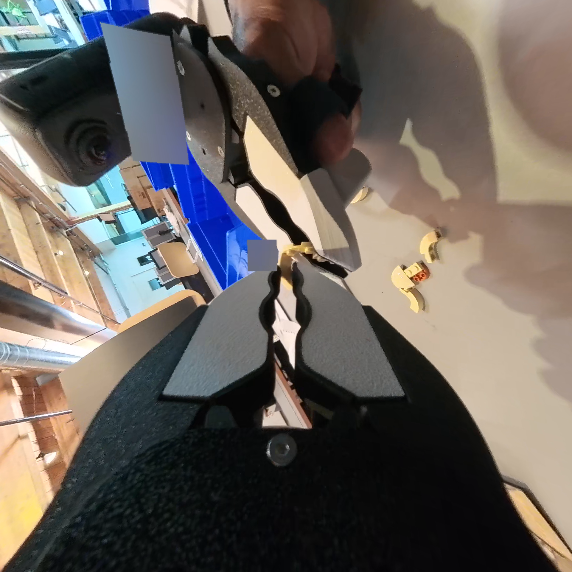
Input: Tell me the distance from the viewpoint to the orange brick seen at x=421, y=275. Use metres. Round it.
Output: 0.20
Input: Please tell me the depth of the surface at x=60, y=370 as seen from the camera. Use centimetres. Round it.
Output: 312
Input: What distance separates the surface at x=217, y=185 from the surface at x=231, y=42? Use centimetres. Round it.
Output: 8
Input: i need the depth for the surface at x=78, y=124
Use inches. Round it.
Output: 4
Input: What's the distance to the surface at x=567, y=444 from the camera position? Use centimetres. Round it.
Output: 17
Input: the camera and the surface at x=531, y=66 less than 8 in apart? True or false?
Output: true
